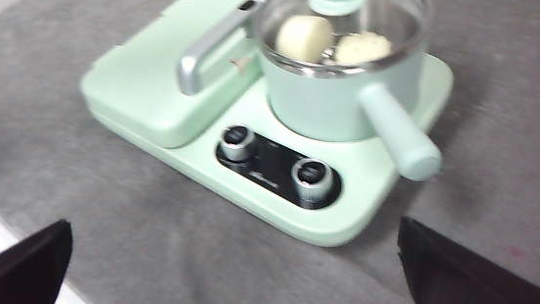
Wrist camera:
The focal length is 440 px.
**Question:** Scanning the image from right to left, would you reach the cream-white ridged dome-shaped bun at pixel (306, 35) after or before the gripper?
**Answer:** before

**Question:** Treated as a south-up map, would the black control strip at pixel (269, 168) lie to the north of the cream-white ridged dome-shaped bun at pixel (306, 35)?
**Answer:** yes

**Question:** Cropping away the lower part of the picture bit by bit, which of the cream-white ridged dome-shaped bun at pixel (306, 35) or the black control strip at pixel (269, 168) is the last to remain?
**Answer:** the cream-white ridged dome-shaped bun

